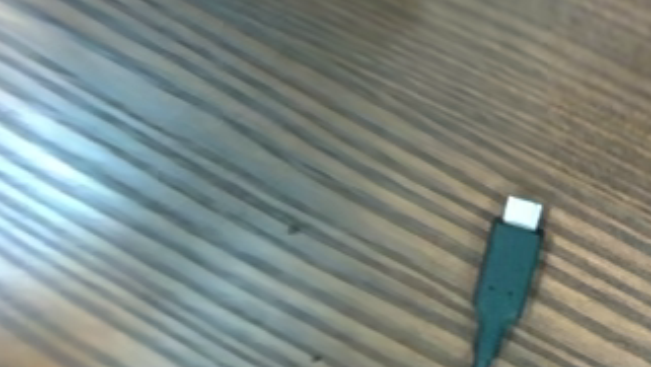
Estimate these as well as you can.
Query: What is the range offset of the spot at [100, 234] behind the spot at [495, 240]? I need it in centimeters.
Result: 4 centimeters
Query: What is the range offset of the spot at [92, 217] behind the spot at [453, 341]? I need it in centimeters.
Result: 3 centimeters
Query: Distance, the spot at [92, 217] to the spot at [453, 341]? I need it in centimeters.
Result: 10 centimeters
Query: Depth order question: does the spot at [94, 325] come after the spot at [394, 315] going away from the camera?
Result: yes
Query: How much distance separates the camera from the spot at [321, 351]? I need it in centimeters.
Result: 18 centimeters
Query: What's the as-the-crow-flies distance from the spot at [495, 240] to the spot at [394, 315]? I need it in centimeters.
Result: 3 centimeters
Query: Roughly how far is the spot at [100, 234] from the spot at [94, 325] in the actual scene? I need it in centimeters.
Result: 3 centimeters
